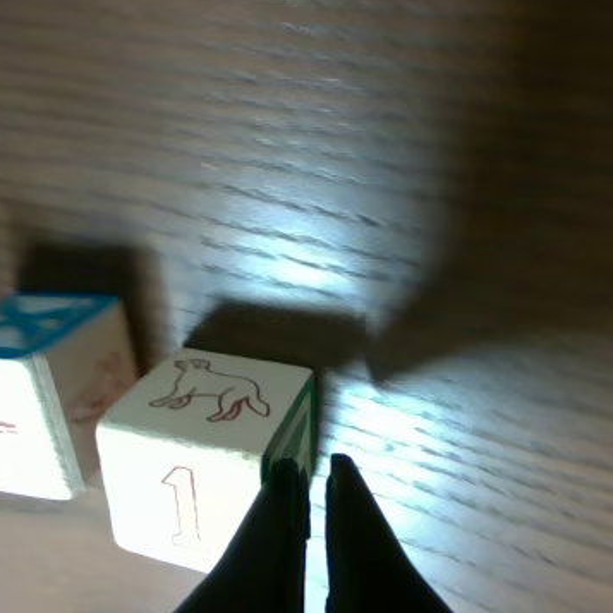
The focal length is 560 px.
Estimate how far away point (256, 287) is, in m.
0.107
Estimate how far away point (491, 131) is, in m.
0.085
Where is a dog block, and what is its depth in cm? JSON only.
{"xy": [217, 416], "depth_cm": 9.7}
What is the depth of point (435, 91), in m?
0.085
